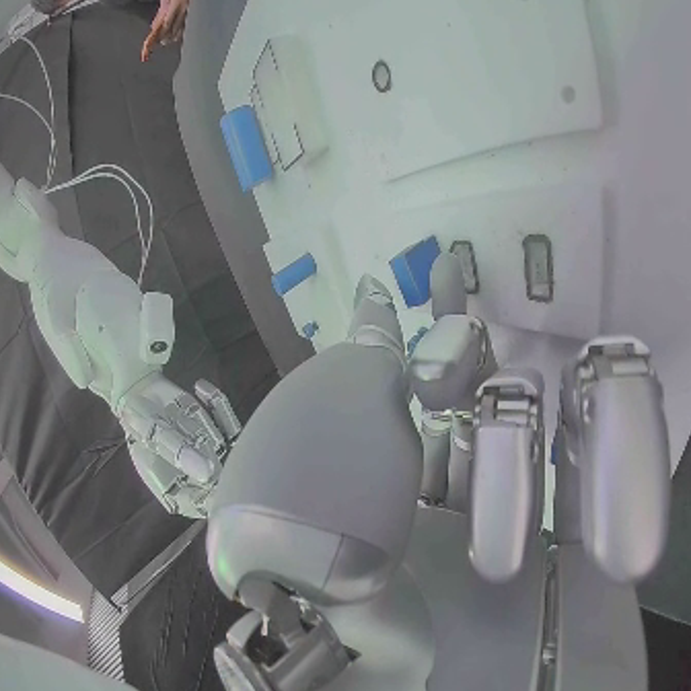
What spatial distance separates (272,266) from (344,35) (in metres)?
0.24

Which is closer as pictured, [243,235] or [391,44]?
[391,44]

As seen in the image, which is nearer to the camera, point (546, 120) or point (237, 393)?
point (546, 120)

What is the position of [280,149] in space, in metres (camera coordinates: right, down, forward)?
(-0.051, -0.113, 0.186)

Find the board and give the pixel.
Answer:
[521,35]

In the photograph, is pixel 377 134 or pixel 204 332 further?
pixel 204 332

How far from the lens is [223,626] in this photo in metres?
0.74

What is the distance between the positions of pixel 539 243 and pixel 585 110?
0.04 metres

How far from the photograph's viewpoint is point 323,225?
21.1 centimetres

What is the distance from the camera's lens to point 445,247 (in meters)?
0.13

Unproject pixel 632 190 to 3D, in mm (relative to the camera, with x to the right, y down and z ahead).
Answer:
(90, -42, 53)

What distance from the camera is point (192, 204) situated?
92.5 centimetres

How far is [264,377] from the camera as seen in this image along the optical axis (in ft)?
4.51

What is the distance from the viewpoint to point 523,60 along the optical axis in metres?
0.06

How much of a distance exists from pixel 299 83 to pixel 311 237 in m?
0.10

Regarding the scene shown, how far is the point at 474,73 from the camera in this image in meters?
0.07

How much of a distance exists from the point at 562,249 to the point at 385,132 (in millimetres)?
93

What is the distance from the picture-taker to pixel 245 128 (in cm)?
21.7
